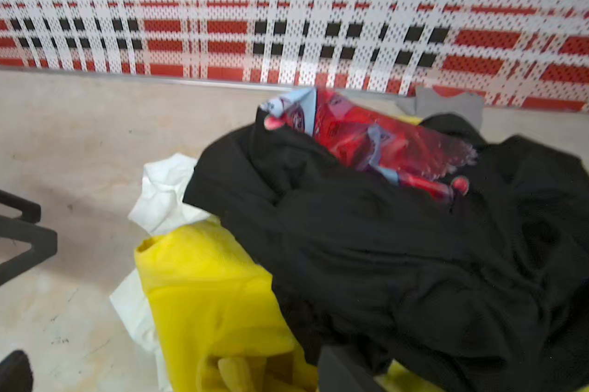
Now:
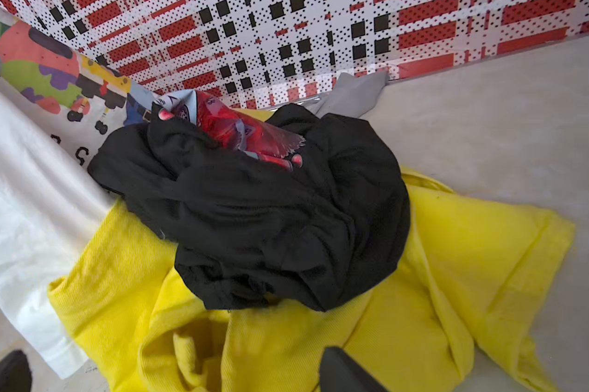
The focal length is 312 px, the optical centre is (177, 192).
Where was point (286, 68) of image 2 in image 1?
[324, 48]
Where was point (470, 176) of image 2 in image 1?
hidden
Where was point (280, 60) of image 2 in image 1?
[323, 36]
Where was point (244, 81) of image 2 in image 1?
[276, 46]
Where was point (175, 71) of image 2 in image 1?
[205, 5]
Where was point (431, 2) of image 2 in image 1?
[493, 32]
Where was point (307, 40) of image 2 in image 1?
[359, 25]
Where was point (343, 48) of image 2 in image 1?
[390, 48]
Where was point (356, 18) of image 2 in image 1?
[418, 20]
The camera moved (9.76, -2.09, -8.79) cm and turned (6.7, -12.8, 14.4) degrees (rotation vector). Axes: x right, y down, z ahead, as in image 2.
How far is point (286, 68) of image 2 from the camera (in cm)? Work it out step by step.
Same point in image 1: (324, 48)
Lens distortion: small, but non-square pixels can throw off triangulation
Depth by eye ≈ 56.0 cm
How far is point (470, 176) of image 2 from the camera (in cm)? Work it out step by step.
Same point in image 1: hidden, so can't triangulate
Depth by eye ≈ 32.7 cm
